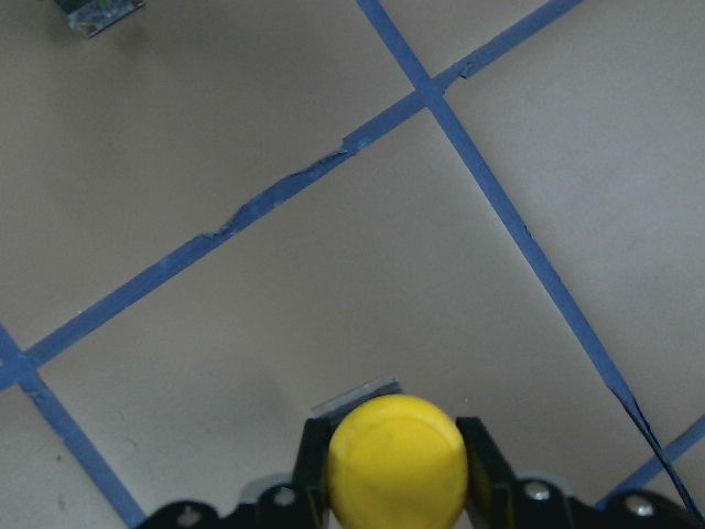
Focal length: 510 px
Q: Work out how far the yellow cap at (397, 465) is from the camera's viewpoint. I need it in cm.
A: 13.9 cm
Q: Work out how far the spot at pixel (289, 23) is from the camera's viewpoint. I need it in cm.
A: 25.4 cm
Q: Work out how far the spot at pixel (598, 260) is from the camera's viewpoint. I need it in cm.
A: 27.6 cm
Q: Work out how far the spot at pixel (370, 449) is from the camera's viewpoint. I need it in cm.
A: 14.0 cm
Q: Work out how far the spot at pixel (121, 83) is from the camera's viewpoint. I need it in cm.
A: 24.4 cm
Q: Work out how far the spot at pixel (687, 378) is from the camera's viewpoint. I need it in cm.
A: 28.3 cm
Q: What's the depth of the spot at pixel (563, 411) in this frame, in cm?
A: 27.5 cm
